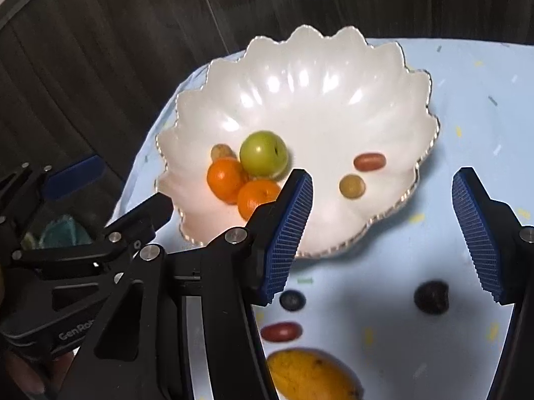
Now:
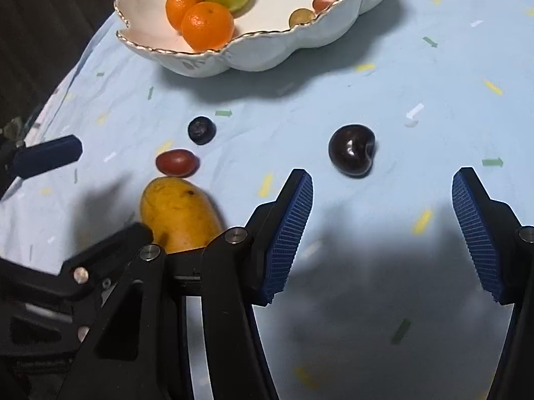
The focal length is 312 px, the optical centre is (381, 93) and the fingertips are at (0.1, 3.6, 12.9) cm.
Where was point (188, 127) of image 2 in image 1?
[280, 301]
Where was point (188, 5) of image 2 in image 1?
[236, 185]
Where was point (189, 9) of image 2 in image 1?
[240, 191]
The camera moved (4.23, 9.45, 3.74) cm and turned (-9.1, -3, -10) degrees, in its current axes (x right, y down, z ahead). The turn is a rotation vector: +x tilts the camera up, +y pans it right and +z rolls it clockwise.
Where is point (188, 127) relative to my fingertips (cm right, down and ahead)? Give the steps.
Same point in image 1: (280, 301)
Lens distortion: large, but it mostly cancels out here
Corrected for the turn = (280, 301) rotated by (9.1, 3, 10) degrees = (278, 217)
Parallax in x = 278 - 188 = 90 px
Pixels from centre = 278 - 381 = -103 px
Depth = (focal length × move right - pixels from centre × move ahead) / parallax = (312 × 4.23 - (-103) × 3.74) / 90 = (1319.76 - (-385.22)) / 90 = 1704.98 / 90 = 18.9 cm
Right of the camera ≈ -13.6 cm
Down from the camera ≈ 2.4 cm
From the fingertips = (right, down, depth) - fingertips = (-13.6, 2.4, 18.9) - (0.1, 3.6, 12.9) = (-13.7, -1.2, 6.0) cm
Between the fingers? no
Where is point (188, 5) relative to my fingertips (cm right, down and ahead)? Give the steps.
Same point in image 1: (236, 185)
Lens distortion: too large to triangulate
Depth by eye ≈ 23.2 cm
Right of the camera ≈ -17.3 cm
Down from the camera ≈ -7.9 cm
From the fingertips = (right, down, depth) - fingertips = (-17.3, -7.9, 23.2) - (0.1, 3.6, 12.9) = (-17.4, -11.5, 10.3) cm
Between the fingers? no
